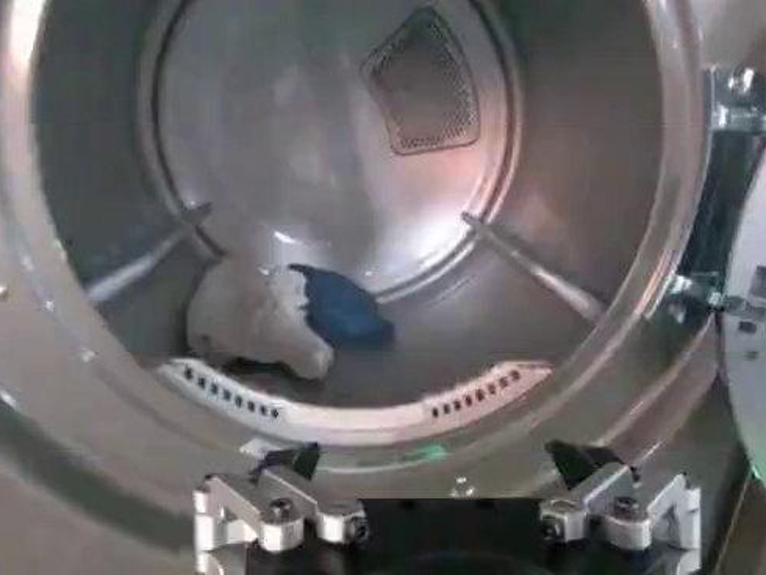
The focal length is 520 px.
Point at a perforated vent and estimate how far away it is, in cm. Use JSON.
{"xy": [416, 74], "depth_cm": 7.6}
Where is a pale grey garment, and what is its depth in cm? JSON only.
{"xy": [246, 317], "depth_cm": 6.4}
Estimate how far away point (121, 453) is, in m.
0.029
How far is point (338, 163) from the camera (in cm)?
7.9
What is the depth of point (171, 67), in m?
0.070
